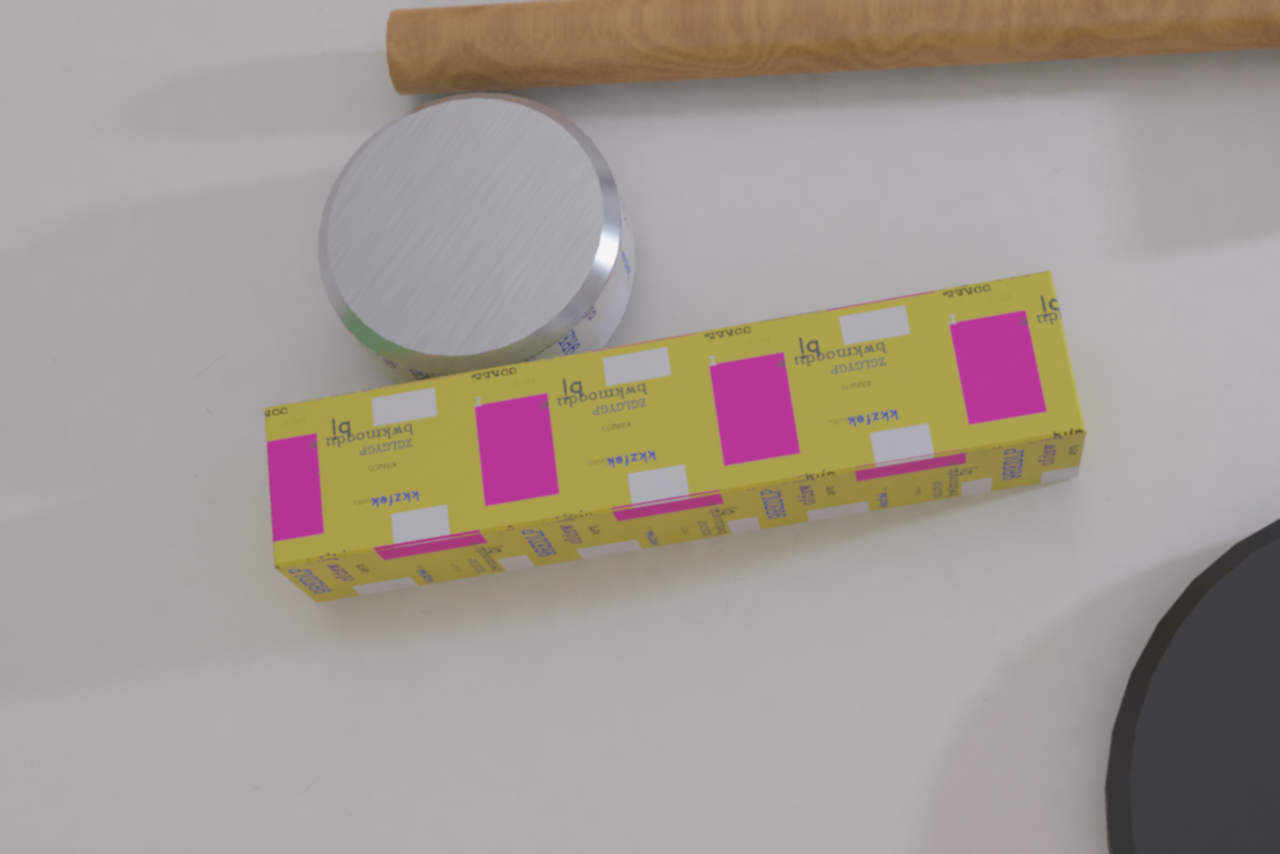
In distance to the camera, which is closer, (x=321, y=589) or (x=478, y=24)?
(x=321, y=589)

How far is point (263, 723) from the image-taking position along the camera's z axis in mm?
541

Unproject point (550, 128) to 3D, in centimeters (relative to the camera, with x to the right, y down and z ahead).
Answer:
(-2.5, -8.2, 54.9)

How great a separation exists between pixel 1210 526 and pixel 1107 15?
0.470 ft

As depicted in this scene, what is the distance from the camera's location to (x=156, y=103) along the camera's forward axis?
61.2cm

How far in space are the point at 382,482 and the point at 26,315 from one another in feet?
0.48

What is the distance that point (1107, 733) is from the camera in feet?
1.66

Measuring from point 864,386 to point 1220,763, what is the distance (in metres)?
0.13

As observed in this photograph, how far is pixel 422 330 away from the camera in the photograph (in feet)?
1.75

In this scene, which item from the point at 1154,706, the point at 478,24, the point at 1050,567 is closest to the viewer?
the point at 1154,706

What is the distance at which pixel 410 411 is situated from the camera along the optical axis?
0.52 m

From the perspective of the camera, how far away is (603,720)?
527 millimetres

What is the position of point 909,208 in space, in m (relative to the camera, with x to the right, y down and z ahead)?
(0.076, -0.062, 0.563)

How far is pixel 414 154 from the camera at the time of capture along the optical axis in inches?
21.74

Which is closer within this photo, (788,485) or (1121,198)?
(788,485)

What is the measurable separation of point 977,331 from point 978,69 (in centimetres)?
10.4

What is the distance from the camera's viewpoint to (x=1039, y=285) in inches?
20.04
